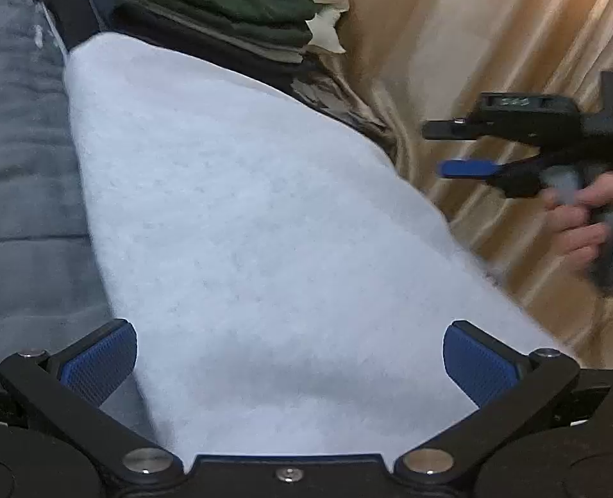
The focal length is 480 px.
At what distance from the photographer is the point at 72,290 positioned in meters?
0.231

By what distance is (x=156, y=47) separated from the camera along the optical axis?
367mm

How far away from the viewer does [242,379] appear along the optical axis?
196 mm

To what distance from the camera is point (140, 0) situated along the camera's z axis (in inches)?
14.66

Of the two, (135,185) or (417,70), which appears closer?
(135,185)

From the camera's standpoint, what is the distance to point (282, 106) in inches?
14.54

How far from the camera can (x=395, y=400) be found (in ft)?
0.695

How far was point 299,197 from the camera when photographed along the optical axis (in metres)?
0.263

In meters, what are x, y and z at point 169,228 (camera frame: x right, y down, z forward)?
(-0.067, -0.010, 0.231)

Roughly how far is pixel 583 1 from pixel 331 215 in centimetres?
100.2

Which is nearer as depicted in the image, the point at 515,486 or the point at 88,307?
the point at 515,486

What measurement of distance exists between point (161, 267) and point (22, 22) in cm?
46.3

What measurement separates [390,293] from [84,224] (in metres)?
0.184

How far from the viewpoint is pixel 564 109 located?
295 mm

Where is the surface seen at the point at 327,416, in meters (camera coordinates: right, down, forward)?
(0.009, 0.071, 0.197)

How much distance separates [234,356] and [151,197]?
0.097 meters

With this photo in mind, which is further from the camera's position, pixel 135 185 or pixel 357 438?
pixel 135 185

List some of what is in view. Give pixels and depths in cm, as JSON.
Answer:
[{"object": "pale grey-white garment", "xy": [251, 233], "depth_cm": 23.8}]
